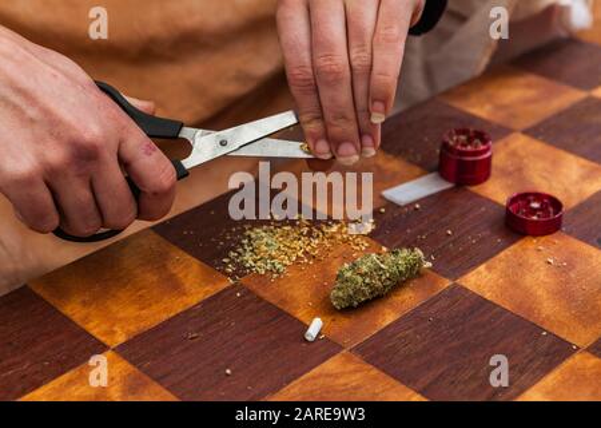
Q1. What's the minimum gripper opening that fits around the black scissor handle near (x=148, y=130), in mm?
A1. The black scissor handle near (x=148, y=130): about 73 mm.

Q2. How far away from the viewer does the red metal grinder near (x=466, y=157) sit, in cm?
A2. Looks like 94.8 cm.

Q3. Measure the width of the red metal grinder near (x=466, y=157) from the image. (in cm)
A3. That'd be about 3.6 cm.

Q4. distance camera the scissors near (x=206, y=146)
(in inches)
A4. It's about 33.9 in away.

